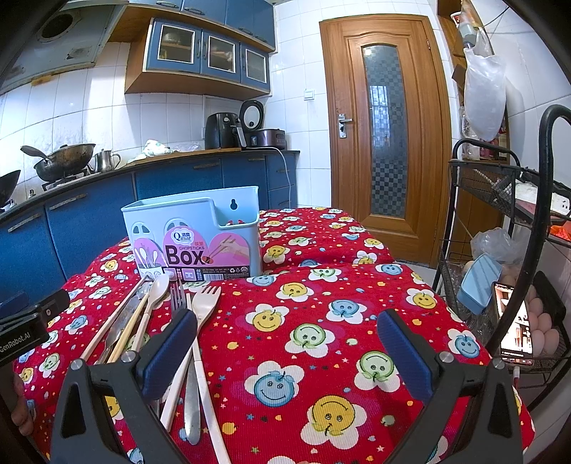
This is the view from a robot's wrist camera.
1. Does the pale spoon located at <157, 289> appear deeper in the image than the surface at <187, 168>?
No.
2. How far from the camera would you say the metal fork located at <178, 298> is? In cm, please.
21.6 cm.
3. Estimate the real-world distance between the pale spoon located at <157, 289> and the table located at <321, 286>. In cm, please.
19.5 cm.
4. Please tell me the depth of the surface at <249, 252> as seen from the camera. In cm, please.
26.4 cm.
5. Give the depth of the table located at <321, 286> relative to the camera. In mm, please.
240 mm.
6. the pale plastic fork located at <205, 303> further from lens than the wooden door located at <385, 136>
No.
